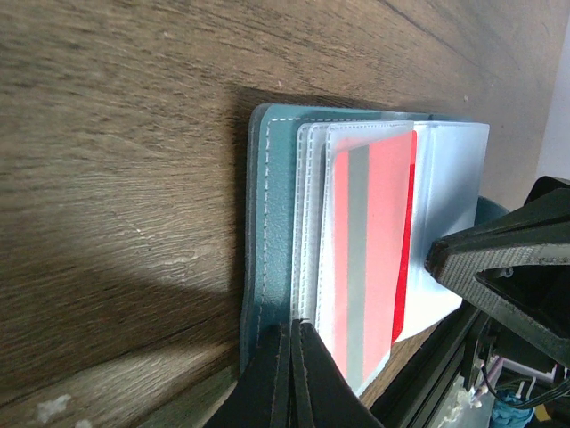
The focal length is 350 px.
What's the distance from my viewpoint to point [61, 369], in centimetres? Roughly is fine.
Answer: 6 centimetres
Answer this for the image: point [227, 300] closer to the camera than point [427, 266]? Reply YES or NO.
Answer: YES
What's the distance to point [459, 358] from the camera position, in centimetres? Roughly is fine.
Answer: 33 centimetres
Need depth of point [305, 406] from the camera. Measure in centimetres. Roughly is fine.
Answer: 6 centimetres
please estimate depth for point [219, 201]
Measure in centimetres. Roughly is fine.
Answer: 8 centimetres
Report the depth value at point [449, 221]. Measure in centimetres. Roughly is fine.
Answer: 16 centimetres
